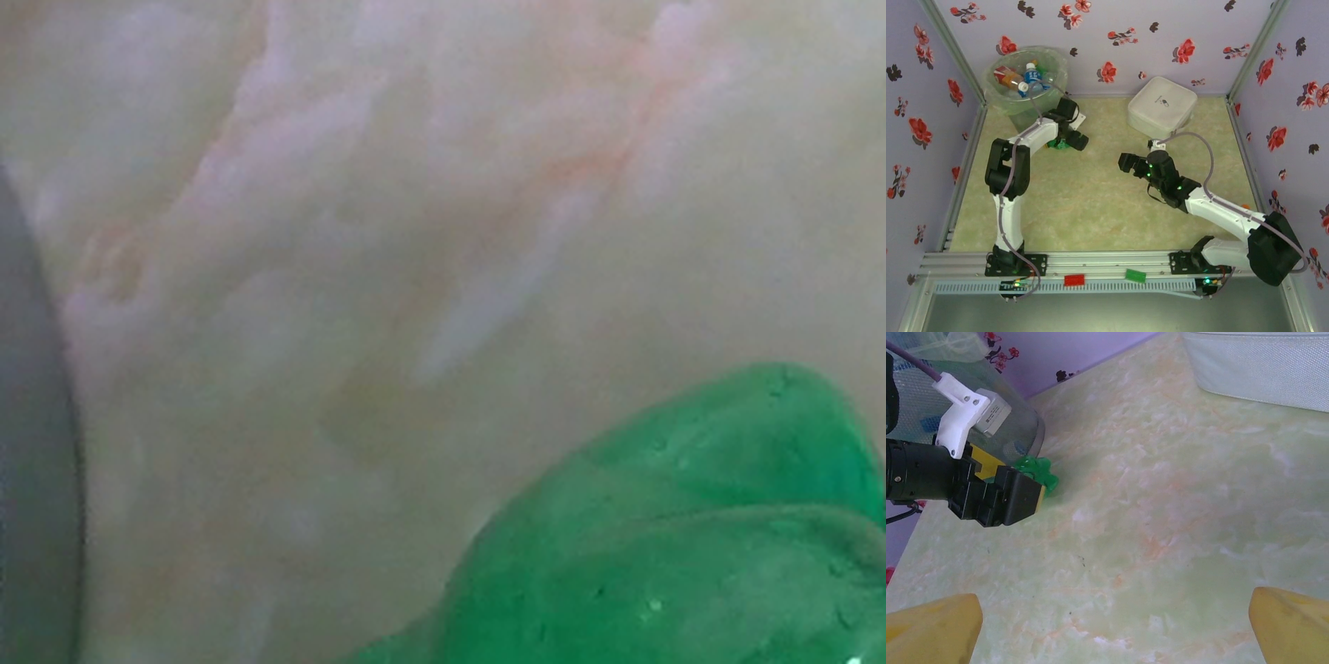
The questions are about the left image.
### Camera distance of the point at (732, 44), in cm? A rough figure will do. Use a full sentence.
The range from the camera to the point at (732, 44) is 14 cm.

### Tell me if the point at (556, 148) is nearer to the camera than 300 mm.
yes

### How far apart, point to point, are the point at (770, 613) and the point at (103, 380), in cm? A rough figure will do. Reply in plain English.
Straight-line distance, the point at (770, 613) to the point at (103, 380): 11 cm.

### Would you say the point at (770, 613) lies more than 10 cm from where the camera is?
no

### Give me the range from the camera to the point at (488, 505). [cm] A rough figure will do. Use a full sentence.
Relative to the camera, the point at (488, 505) sits at a depth of 14 cm.

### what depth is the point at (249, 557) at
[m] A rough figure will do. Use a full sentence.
The distance from the camera to the point at (249, 557) is 0.15 m.

